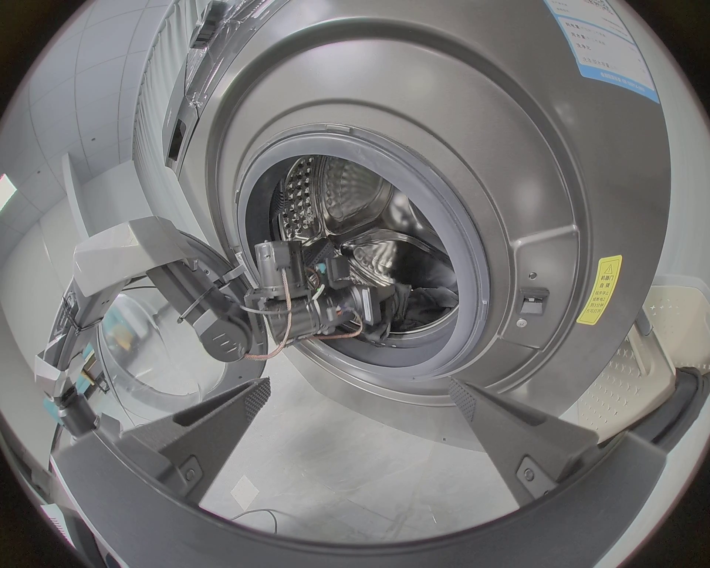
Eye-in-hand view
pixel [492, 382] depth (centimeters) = 17.0
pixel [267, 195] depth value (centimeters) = 22.4
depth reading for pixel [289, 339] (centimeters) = 21.9
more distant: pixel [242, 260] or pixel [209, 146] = pixel [242, 260]
